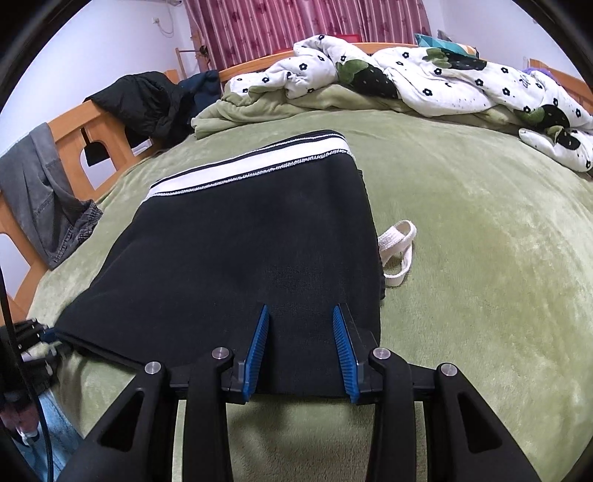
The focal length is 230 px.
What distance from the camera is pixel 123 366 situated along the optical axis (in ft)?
0.458

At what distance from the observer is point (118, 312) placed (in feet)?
0.475

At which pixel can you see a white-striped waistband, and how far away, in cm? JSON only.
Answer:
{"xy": [252, 163], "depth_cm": 22.9}

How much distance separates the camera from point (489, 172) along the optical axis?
251mm

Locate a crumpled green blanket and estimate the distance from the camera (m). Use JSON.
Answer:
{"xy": [259, 108], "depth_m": 0.630}

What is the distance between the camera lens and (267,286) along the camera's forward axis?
142 millimetres

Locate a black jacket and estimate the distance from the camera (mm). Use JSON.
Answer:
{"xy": [141, 100], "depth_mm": 581}

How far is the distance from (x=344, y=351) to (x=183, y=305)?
116 millimetres

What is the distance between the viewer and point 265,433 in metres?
0.102

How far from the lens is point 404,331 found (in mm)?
134

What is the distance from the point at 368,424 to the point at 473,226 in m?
0.204

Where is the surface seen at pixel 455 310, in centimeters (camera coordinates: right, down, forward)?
(11.1, 4.1, 13.3)

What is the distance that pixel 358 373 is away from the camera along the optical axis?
6.9cm

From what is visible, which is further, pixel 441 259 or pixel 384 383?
pixel 441 259

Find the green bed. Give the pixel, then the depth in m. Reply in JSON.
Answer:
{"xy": [482, 260], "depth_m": 0.155}

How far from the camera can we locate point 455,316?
0.130 meters

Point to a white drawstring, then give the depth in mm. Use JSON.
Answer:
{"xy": [398, 245], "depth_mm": 160}

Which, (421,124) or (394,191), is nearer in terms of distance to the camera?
(394,191)

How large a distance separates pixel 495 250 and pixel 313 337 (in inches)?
7.32

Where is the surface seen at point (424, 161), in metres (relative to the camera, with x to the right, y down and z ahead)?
(0.190, -0.140, 0.293)

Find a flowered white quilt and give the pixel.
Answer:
(445, 74)

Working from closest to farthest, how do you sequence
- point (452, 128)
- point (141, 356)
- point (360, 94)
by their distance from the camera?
point (141, 356), point (452, 128), point (360, 94)

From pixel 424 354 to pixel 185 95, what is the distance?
1131 millimetres
